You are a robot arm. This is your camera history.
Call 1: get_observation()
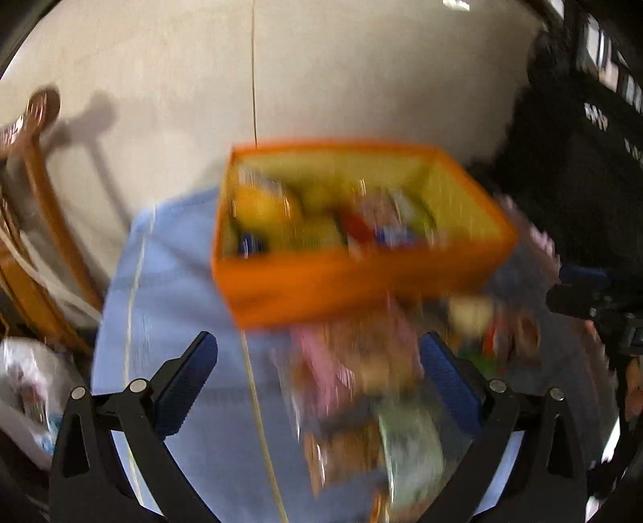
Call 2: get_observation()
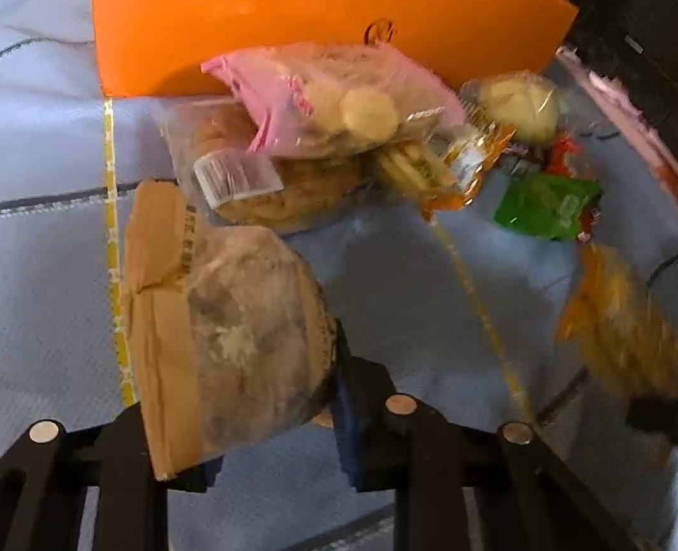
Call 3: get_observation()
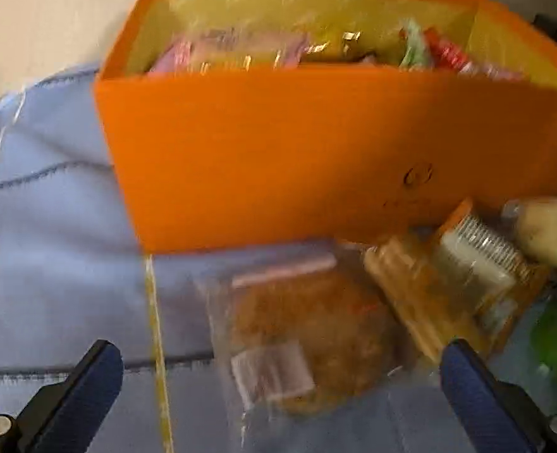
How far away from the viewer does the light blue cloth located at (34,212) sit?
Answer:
The depth is 9.5in.
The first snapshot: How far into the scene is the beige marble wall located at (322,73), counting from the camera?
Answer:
Roughly 11.0in from the viewpoint.
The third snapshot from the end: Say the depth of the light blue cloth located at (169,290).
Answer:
That's 11.0in.
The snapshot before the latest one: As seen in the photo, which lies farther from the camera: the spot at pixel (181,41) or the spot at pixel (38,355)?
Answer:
The farther one is the spot at pixel (181,41).
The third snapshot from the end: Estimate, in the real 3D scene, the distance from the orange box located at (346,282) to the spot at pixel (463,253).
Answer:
The distance is about 4.8in.
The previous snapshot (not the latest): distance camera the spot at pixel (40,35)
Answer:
Estimated at 7.4in.
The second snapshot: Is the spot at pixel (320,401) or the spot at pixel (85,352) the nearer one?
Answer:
It's the spot at pixel (320,401).
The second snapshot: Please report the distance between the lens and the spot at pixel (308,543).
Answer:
4.3in or so.
